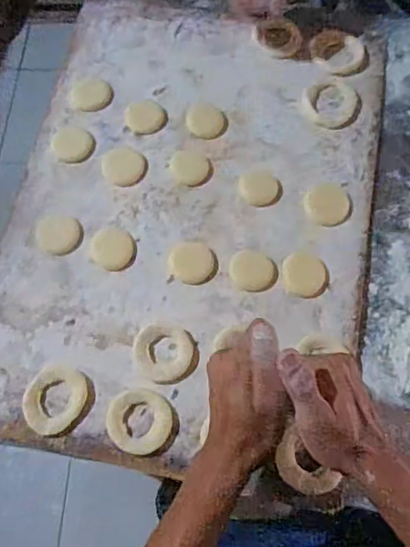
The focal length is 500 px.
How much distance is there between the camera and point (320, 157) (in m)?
0.611

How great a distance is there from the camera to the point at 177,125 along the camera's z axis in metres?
0.628

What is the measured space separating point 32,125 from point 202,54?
0.793ft

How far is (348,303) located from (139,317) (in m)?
0.228

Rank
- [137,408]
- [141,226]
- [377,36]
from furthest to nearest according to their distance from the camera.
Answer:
1. [377,36]
2. [141,226]
3. [137,408]

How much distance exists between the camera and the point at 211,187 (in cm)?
59.8

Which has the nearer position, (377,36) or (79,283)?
(79,283)

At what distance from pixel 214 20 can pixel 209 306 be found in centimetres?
40.8

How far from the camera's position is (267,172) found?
600mm

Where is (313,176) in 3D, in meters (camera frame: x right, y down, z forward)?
(0.130, -0.116, 0.601)

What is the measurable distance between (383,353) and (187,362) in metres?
0.210

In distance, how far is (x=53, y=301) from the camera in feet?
1.812

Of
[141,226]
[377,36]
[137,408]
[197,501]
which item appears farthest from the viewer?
[377,36]

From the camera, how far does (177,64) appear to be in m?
0.658

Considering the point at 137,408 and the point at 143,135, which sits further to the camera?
the point at 143,135

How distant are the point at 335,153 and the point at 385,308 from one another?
19.7 centimetres

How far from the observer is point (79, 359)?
531mm

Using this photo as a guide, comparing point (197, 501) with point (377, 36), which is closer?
point (197, 501)

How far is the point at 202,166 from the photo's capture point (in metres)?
0.608

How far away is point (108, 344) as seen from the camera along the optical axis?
0.536 m

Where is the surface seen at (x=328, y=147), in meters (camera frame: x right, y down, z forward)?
(0.151, -0.156, 0.616)

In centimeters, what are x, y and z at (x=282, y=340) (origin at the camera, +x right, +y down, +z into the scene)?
(8.3, 7.2, 54.3)

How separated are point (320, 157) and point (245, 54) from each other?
0.182 m
